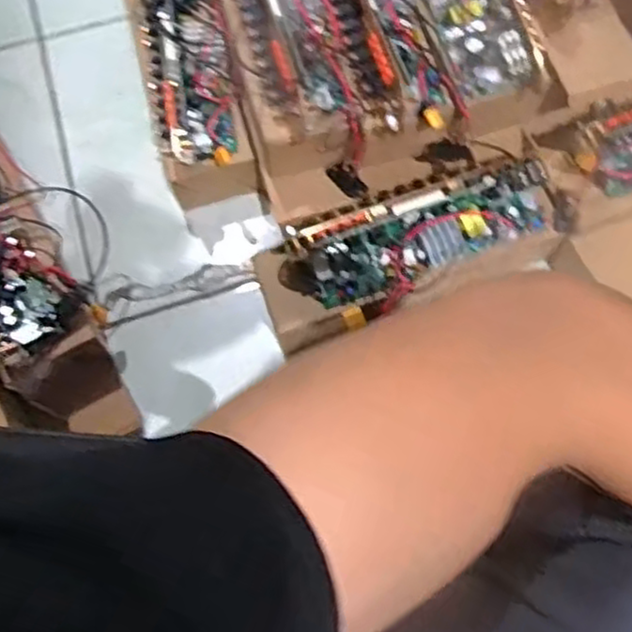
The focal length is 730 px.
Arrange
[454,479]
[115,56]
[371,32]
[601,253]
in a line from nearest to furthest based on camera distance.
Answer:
1. [454,479]
2. [371,32]
3. [601,253]
4. [115,56]

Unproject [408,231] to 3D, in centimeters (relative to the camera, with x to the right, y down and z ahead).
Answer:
(9.0, -8.3, 69.4)

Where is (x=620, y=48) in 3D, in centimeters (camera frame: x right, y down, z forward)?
(30.5, -26.8, 69.7)

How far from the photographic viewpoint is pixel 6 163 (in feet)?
2.382

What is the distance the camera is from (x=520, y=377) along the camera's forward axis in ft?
0.737

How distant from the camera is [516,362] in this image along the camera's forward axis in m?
0.227

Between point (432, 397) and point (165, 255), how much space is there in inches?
26.83

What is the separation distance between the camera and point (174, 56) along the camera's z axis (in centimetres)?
74.2

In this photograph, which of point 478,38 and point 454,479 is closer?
point 454,479

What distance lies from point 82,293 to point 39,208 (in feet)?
0.545

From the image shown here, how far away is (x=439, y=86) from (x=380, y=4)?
96 mm

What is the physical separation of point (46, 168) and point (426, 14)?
0.478 metres

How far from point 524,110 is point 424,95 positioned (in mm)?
153

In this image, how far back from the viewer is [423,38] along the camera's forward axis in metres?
0.698

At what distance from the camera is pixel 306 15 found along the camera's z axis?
27.00 inches

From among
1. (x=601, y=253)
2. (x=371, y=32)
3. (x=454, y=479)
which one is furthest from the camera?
(x=601, y=253)

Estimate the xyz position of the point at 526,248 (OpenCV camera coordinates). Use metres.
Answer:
(0.209, -0.069, 0.713)

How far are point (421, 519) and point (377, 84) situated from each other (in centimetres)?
52.9

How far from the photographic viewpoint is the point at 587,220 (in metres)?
0.717

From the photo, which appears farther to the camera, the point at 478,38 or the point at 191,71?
the point at 191,71

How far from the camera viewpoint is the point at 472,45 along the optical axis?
664mm

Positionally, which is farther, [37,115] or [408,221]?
[37,115]

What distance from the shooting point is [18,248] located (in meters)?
0.711
